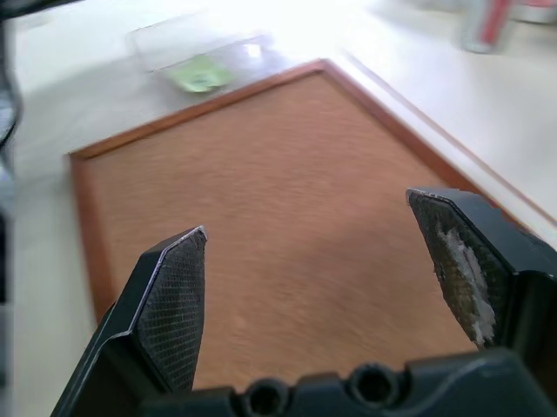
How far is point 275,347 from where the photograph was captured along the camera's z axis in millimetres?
213

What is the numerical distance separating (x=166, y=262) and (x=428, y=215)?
0.067 m

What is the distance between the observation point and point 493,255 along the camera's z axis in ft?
0.203

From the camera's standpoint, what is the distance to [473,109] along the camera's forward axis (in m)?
0.355

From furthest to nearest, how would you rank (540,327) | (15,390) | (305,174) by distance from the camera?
1. (305,174)
2. (15,390)
3. (540,327)

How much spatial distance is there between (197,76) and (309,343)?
1.082 feet

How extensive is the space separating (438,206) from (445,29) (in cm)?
47.1

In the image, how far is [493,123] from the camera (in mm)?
342

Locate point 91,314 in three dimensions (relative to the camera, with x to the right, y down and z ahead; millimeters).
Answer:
(-125, 72, 231)

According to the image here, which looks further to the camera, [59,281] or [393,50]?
[393,50]

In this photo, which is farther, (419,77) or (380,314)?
(419,77)

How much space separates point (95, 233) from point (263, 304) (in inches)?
5.85

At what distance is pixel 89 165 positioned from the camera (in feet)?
1.062

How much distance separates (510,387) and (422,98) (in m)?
0.375

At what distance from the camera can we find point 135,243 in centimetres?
26.4

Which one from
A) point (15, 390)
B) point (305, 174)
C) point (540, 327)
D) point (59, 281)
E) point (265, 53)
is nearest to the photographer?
point (540, 327)

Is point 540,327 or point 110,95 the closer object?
point 540,327

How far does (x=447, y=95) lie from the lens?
36.8cm

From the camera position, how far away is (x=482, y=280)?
2.58 inches

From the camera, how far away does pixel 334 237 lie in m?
0.260

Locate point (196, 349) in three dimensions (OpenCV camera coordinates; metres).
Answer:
(-0.019, 0.034, 0.083)

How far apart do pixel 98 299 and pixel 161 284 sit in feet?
0.650

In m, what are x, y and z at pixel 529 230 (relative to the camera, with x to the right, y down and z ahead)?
(0.198, 0.017, 0.263)
